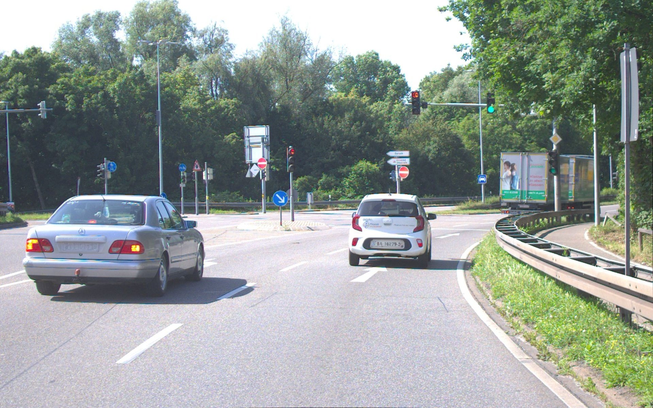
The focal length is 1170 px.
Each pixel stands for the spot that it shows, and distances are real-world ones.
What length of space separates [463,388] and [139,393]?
8.49 ft

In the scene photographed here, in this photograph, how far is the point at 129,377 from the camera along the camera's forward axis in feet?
31.5

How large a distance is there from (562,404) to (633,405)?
53 centimetres

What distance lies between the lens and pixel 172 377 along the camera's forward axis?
9658mm

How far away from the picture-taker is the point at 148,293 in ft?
50.7

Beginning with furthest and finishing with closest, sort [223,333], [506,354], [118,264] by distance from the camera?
[118,264] → [223,333] → [506,354]

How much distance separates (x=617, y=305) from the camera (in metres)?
10.8

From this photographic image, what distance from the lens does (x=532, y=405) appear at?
865 cm

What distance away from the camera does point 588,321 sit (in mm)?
11383

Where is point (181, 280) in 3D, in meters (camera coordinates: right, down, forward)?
(-2.06, 1.15, 16.78)

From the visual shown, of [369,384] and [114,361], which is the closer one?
[369,384]

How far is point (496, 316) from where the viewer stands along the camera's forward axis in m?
15.1

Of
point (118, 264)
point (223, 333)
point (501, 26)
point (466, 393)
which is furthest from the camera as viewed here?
point (501, 26)

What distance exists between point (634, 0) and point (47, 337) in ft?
45.2

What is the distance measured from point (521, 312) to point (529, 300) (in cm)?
140

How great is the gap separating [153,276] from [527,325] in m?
4.93

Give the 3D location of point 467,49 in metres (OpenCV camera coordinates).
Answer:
(3.97, -4.16, 32.35)

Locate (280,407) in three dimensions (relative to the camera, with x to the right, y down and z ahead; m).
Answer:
(-0.32, 1.49, 8.41)

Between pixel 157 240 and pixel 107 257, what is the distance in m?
0.77

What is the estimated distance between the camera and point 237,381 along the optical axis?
956 centimetres

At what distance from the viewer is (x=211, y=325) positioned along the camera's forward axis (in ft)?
44.2

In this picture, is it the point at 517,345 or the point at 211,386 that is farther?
the point at 517,345

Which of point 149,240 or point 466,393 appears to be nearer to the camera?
point 466,393
